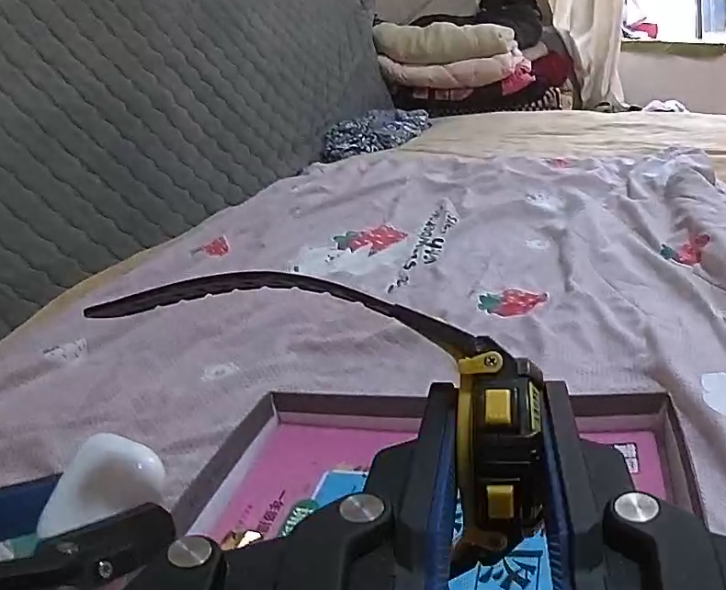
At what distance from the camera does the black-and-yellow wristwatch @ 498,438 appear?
Approx. 98 millimeters.
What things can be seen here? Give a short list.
Watch, gripper, shallow box, white rounded object, strawberry-patterned sheet, folded bedding, curtain
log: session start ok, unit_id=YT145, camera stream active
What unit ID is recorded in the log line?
YT145
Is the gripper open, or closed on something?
Closed on a watch
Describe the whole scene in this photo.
A black gripper holds a black and yellow watch above a bed covered with a pale pink, strawberry-patterned sheet. Below it is a shallow box with pink and blue printed items inside, and a rounded white object sits to the left. A grey quilted surface rises on the left, with folded bedding stacked in the background.
